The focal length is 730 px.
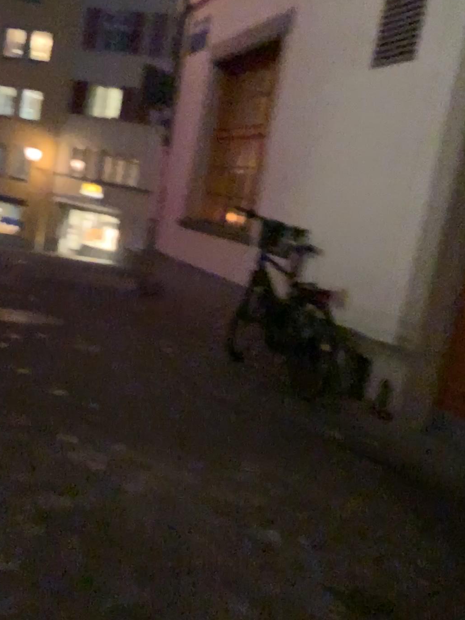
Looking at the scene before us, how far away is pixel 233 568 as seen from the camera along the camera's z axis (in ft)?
8.09

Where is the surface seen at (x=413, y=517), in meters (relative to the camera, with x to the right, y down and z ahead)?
(0.79, 0.91, 3.15)

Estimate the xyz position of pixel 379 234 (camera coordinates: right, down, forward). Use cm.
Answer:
(93, -48, 458)

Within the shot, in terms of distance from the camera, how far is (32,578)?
2214 millimetres

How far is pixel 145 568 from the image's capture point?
2.38m

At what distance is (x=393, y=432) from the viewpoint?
4276 millimetres

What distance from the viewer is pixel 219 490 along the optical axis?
3.13m

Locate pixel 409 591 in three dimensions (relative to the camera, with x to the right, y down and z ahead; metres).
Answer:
(0.61, 0.97, 2.47)

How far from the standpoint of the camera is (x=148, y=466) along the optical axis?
3.27 metres

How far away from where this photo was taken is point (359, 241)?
4.77 metres

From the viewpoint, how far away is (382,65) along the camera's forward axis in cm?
474

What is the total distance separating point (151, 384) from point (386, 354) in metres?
1.47

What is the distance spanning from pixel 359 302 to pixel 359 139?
114 centimetres

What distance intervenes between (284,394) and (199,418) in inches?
36.7

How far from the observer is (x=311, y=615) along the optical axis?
224 cm

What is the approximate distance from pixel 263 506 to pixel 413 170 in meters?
2.31
